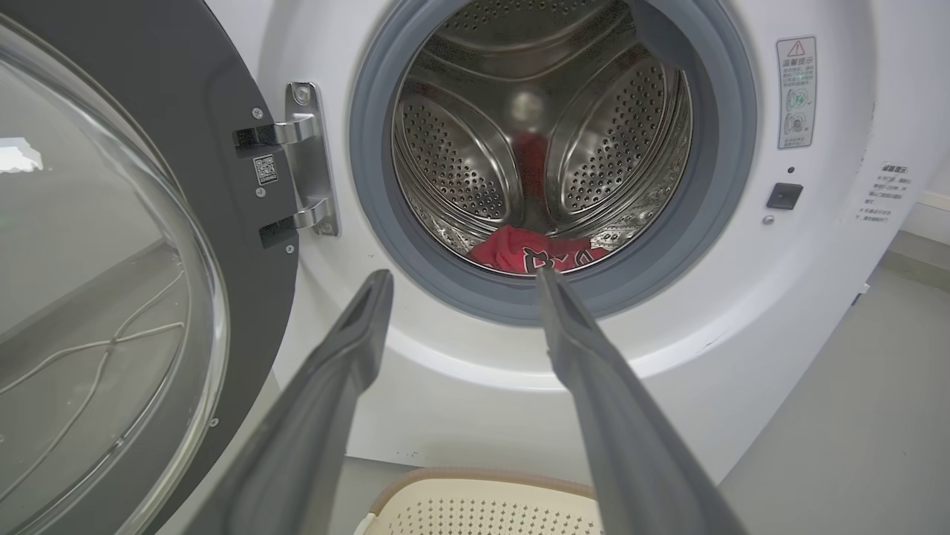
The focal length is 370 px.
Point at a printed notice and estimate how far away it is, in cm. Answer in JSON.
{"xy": [796, 49], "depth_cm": 24.7}
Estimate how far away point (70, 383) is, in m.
0.21
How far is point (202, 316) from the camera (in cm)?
20.5
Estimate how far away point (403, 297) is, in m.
0.40
